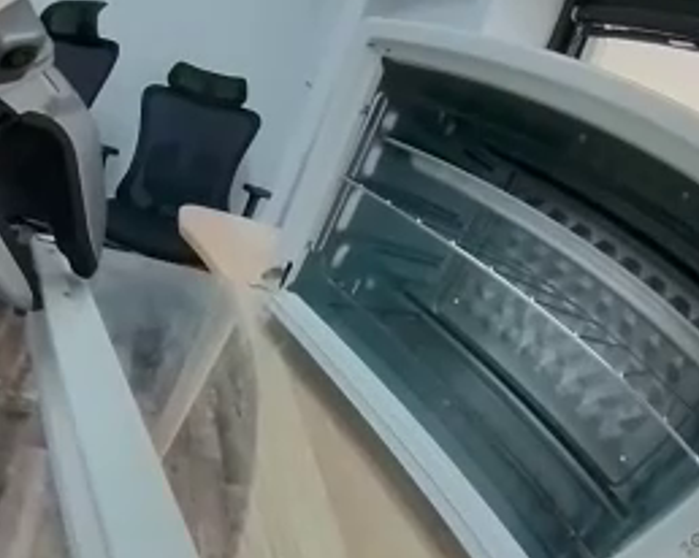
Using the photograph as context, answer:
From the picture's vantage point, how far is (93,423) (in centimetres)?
12.1

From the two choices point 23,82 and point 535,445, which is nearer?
point 23,82

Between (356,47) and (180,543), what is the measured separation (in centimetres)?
36.3

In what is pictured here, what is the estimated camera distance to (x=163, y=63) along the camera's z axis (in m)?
1.813

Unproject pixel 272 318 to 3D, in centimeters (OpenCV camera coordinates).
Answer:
(-7.4, 3.7, 40.5)

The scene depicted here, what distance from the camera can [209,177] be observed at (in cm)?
174.6

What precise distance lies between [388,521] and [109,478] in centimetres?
19.3

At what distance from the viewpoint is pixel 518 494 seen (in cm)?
31.6

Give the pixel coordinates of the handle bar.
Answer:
(88,410)

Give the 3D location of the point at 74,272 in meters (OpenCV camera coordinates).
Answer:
(-0.150, -0.012, 0.199)

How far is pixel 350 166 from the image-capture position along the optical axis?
0.370m

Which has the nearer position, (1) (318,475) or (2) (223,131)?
(1) (318,475)

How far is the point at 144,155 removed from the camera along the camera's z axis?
1.628 meters

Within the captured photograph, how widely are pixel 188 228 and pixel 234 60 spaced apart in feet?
5.665

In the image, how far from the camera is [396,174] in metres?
0.405

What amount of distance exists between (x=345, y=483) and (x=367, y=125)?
276mm

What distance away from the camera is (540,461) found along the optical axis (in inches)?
15.84
